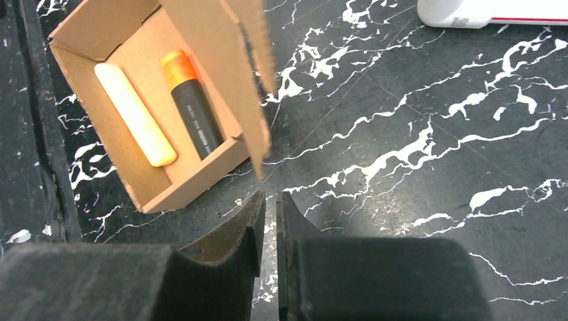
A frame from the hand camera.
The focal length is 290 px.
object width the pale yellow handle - 2.3 cm
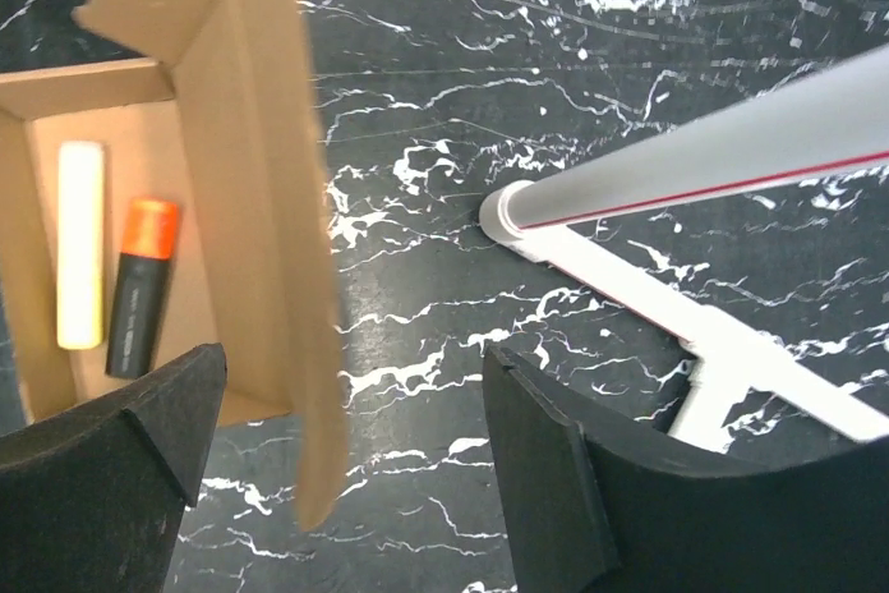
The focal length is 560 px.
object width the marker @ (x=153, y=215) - 2.6 cm
